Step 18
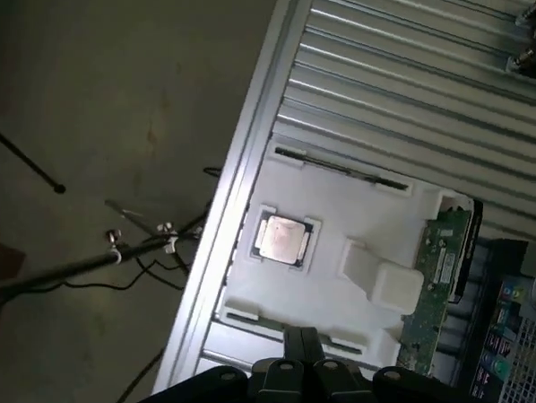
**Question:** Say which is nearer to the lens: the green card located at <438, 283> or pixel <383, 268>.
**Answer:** Pixel <383, 268>

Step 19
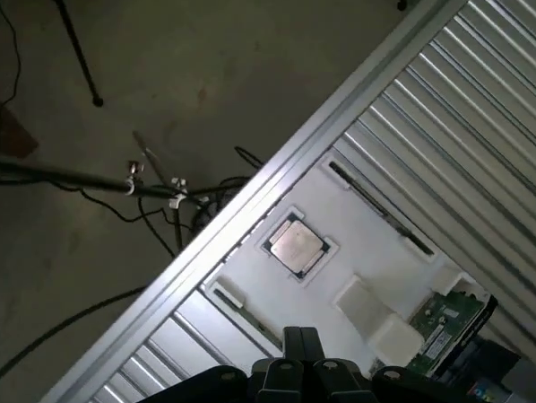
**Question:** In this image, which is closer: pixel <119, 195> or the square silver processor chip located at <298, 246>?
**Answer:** The square silver processor chip located at <298, 246>

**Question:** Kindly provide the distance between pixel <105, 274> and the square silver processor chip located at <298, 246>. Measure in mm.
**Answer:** 1078 millimetres

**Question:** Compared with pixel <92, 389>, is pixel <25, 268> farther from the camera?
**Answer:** Yes

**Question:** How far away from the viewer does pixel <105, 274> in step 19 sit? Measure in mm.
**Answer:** 1223 millimetres

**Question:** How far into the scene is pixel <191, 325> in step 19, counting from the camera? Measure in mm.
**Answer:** 367 millimetres

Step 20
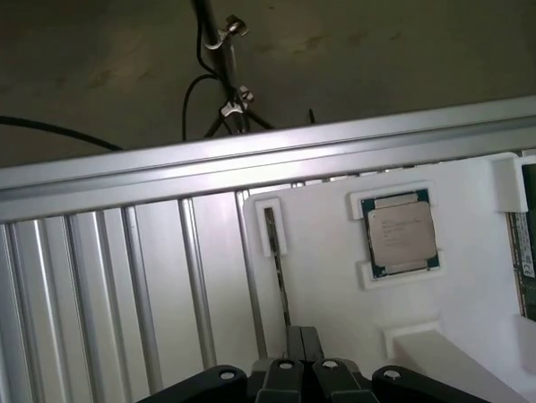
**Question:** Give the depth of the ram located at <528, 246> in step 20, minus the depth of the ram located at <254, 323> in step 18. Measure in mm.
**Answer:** -115 millimetres

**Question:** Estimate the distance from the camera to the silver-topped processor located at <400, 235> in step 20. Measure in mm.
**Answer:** 225 millimetres

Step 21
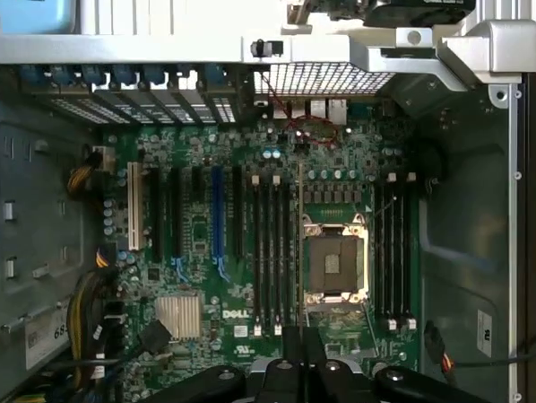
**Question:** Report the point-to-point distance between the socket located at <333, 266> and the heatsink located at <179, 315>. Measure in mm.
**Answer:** 167 millimetres

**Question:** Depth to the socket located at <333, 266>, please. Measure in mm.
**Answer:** 366 millimetres

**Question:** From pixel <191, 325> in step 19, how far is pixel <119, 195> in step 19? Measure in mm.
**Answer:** 992 millimetres

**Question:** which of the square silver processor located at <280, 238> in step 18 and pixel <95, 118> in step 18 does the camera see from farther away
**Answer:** Pixel <95, 118> in step 18

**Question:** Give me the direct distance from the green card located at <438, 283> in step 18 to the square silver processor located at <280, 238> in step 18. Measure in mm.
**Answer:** 147 millimetres

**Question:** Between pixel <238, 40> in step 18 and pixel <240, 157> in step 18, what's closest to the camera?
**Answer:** Pixel <240, 157> in step 18

